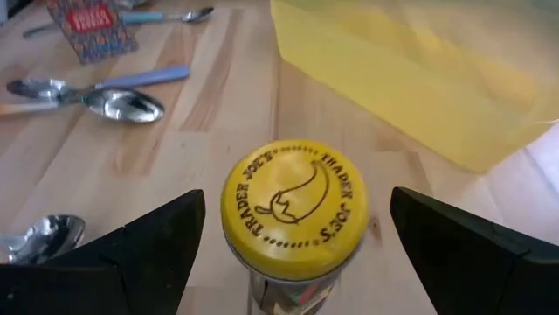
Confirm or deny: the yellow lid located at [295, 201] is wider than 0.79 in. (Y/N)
Y.
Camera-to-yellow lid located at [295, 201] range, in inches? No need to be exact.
4 in.
